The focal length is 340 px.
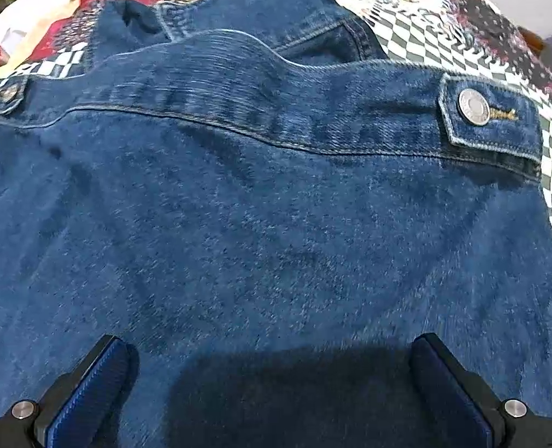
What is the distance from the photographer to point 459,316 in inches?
4.51

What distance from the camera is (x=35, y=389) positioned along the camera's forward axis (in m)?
0.098

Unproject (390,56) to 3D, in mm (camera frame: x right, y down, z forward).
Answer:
(81, -119, 206)

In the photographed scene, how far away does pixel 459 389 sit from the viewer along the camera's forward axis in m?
0.073

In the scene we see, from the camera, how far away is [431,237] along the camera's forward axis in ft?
0.422

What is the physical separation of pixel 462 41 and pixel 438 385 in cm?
32.0

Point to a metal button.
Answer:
(474,106)

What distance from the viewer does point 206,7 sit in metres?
0.186

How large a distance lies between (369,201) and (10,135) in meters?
0.224

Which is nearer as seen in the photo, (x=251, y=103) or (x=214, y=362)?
(x=214, y=362)

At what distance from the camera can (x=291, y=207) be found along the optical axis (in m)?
0.134

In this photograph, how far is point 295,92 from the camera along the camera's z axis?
143 millimetres

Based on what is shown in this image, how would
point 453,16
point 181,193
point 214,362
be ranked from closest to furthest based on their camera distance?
point 214,362 < point 181,193 < point 453,16

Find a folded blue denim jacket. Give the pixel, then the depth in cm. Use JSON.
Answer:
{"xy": [241, 240], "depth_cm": 12.9}

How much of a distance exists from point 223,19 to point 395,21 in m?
0.150

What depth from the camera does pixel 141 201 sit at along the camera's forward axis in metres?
0.135

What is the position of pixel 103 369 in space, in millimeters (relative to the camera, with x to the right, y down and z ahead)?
(-52, 43, 84)

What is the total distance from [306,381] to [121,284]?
79 millimetres

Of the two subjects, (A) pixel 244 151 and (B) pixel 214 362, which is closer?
(B) pixel 214 362
